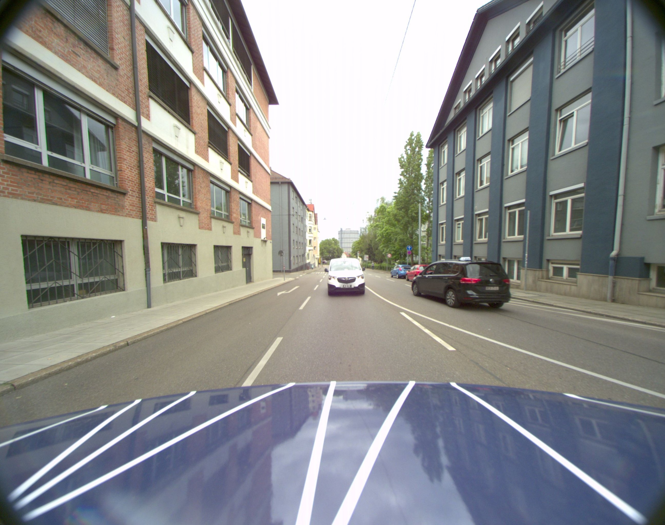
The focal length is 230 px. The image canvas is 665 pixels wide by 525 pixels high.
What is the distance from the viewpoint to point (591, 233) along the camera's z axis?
30.7 feet

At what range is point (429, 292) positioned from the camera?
929 cm

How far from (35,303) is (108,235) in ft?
7.70

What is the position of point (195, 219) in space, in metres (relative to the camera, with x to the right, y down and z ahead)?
(-6.46, -2.15, 10.89)

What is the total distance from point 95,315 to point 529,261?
17.9m

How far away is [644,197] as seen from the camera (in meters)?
7.87

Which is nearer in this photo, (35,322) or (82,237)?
(35,322)

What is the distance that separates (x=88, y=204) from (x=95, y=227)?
0.61 m

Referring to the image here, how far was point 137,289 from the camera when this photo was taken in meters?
7.69

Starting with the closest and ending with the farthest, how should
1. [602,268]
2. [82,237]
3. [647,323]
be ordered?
[82,237] < [647,323] < [602,268]

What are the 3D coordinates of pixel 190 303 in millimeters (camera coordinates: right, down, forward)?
(-5996, 1617, 9748)

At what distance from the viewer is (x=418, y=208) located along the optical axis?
110 ft

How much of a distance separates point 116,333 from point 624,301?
15.9 m

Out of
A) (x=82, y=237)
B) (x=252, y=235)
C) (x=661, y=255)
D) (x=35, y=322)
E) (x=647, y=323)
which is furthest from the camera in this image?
(x=252, y=235)

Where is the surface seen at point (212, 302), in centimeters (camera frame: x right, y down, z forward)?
(-539, 164, 1034)

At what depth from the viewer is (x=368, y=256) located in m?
71.5

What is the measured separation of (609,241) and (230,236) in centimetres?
1772

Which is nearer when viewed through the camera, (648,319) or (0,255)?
(0,255)

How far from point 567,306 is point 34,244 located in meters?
16.2

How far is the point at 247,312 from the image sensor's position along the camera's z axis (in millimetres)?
8444

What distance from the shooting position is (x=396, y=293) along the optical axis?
12.2 meters

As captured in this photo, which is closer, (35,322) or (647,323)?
(35,322)

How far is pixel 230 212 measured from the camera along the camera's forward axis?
1484cm
